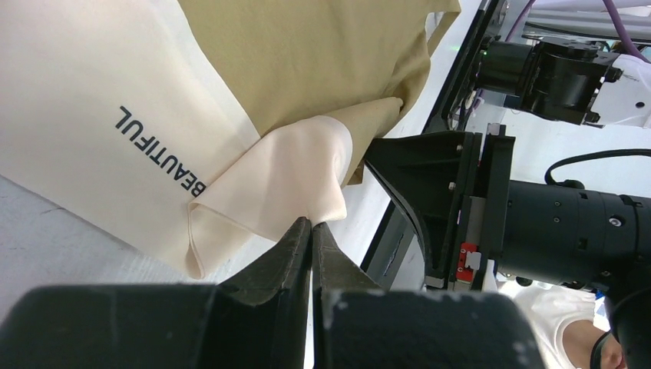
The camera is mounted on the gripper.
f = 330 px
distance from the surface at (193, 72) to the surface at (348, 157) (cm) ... 9.5
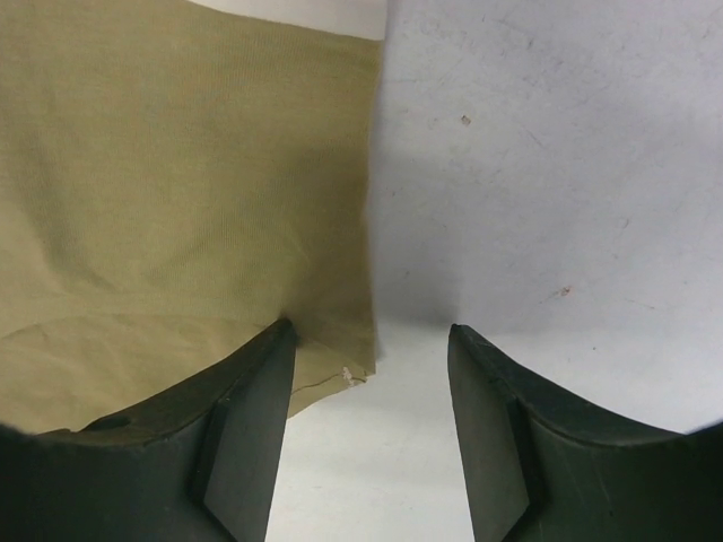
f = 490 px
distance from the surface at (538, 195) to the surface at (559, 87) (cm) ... 2.7
